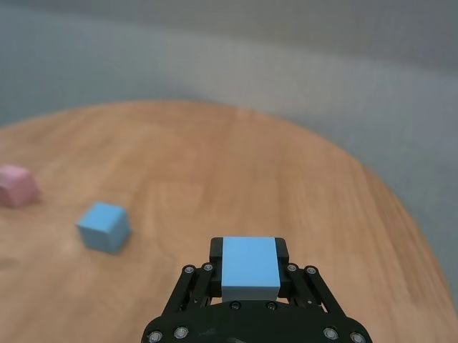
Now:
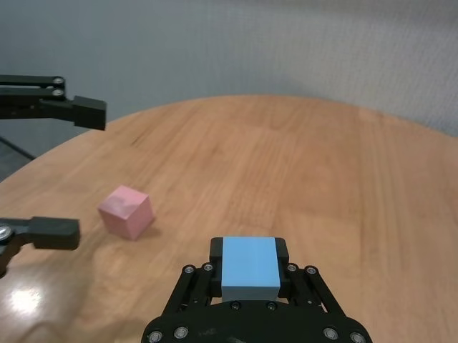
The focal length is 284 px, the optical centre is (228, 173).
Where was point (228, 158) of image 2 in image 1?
[116, 147]
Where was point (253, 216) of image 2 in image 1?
[124, 185]
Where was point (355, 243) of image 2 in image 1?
[198, 198]
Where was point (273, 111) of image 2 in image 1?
[166, 112]
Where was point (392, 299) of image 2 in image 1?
[212, 230]
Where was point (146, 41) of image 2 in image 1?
[61, 56]
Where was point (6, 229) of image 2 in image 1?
out of view
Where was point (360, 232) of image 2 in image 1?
[205, 191]
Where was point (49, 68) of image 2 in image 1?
out of view
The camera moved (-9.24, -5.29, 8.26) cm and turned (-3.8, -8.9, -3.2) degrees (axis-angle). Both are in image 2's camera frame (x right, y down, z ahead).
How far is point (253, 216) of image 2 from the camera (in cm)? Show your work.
Match in image 1: (124, 185)
Lens distortion: small
Corrected for the turn = (124, 185) rotated by (3.8, 8.9, 3.2) degrees = (172, 162)
Parallax in x = 172 − 253 = -81 px
Pixels from centre = 172 − 228 = -56 px
Depth = (focal length × move right − pixels from centre × move ahead) ÷ parallax = (284 × (-9.24) − (-56) × 8.26) ÷ (-81) = (-2624.16 − (-462.56)) ÷ (-81) = -2161.6 ÷ (-81) = 26.7 cm
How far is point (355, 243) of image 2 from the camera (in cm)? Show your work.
Match in image 1: (198, 198)
Lens distortion: small
Corrected for the turn = (198, 198) rotated by (3.8, 8.9, 3.2) degrees = (241, 179)
Parallax in x = 241 − 355 = -114 px
Pixels from centre = 241 − 228 = 13 px
Depth = (focal length × move right − pixels from centre × move ahead) ÷ parallax = (284 × (-9.24) − 13 × 8.26) ÷ (-114) = (-2624.16 − 107.38) ÷ (-114) = -2731.54 ÷ (-114) = 24.0 cm
